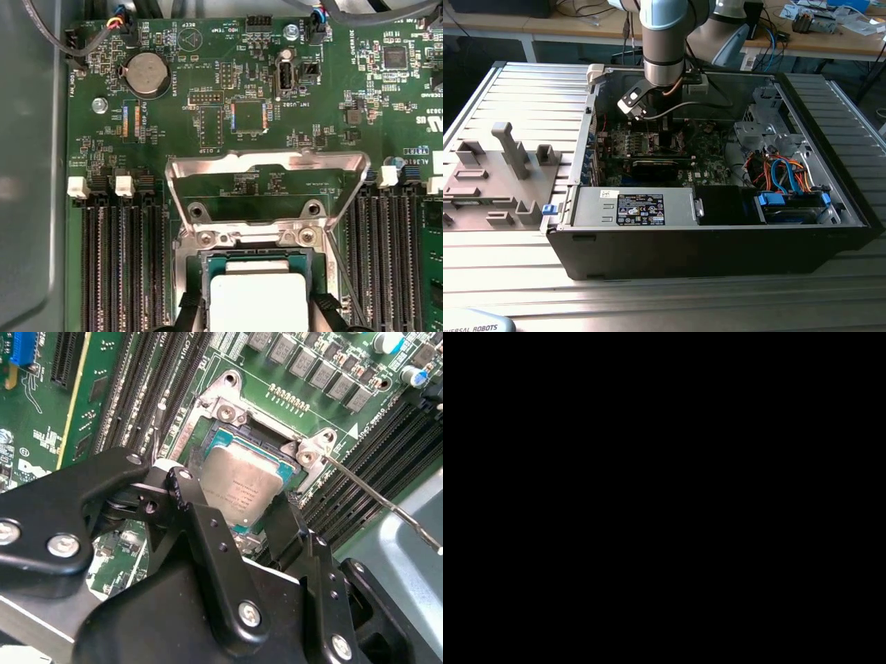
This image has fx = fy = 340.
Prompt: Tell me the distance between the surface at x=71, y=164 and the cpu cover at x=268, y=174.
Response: 95 mm

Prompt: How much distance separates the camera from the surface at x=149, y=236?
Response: 158 mm

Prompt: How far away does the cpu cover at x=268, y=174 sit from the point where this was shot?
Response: 162 mm

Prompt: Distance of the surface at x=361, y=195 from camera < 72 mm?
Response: nope

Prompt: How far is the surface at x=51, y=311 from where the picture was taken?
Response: 150 mm

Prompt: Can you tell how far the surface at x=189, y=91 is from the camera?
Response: 166 mm

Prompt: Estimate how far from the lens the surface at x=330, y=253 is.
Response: 155 mm

